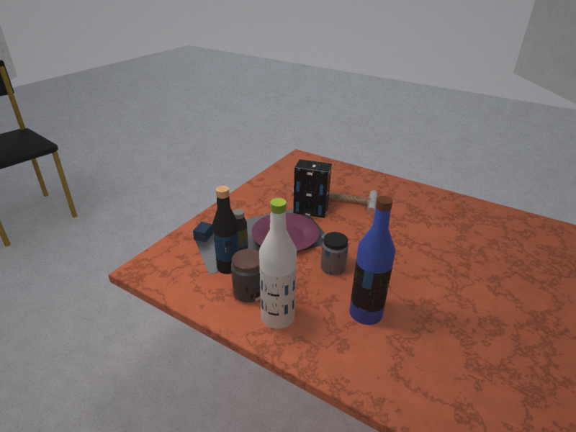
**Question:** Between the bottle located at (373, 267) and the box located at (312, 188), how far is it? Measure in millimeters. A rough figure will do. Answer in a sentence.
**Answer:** As the crow flies, the box located at (312, 188) to the bottle located at (373, 267) is 450mm.

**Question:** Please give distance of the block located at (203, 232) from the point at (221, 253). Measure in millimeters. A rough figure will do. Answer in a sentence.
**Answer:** Measured point to point, the block located at (203, 232) and the point at (221, 253) are 153mm apart.

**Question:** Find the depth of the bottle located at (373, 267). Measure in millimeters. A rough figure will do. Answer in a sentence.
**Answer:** From the viewpoint of this photo, the bottle located at (373, 267) is 837mm away.

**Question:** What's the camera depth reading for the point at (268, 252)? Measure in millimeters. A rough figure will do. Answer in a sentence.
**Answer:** Judging by eye, the point at (268, 252) is 813mm from the camera.

